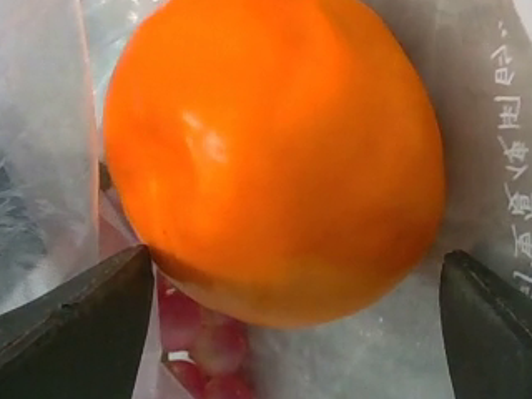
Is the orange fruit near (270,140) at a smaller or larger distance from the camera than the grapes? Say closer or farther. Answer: closer
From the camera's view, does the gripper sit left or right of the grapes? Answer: right
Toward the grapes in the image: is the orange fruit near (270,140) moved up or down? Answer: down
